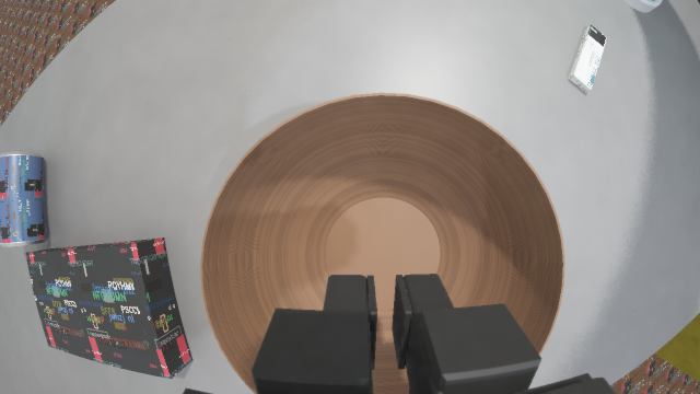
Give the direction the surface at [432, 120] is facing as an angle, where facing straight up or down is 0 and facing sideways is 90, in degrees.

82 deg

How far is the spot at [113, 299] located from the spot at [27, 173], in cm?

20.5cm

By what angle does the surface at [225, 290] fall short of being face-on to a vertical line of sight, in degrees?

85 deg

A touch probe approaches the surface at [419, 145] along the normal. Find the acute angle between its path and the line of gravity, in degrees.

62 deg

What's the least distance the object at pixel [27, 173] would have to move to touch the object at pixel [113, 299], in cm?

0.9cm

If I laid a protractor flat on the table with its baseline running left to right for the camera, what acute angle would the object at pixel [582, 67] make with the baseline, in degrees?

59 deg

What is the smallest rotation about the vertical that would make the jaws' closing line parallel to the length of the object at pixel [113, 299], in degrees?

8 deg

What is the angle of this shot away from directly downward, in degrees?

6 deg

